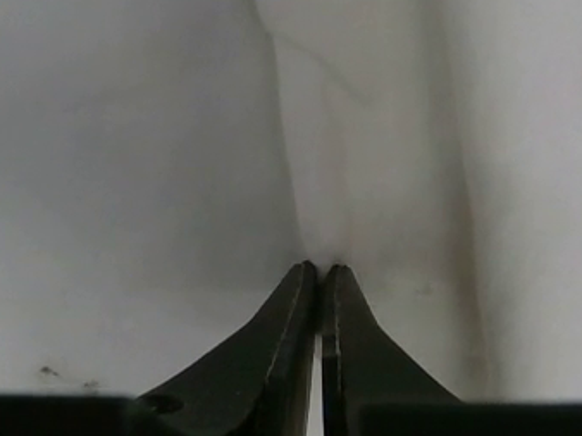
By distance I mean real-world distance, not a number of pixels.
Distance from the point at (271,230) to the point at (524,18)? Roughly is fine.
Straight line: 7 centimetres.
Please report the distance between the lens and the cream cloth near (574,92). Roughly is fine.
Its depth is about 12 centimetres.
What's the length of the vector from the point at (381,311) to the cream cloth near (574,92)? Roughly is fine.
Looks like 6 centimetres.
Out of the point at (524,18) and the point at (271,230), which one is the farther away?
The point at (271,230) is the more distant one.
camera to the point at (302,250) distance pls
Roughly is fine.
It's 15 centimetres away.
